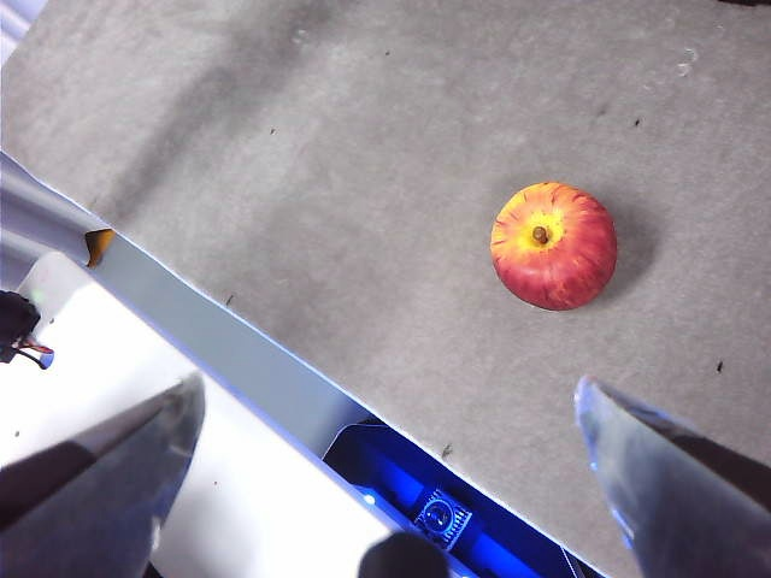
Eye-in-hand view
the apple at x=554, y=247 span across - 6.6 cm
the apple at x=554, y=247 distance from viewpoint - 29.4 cm
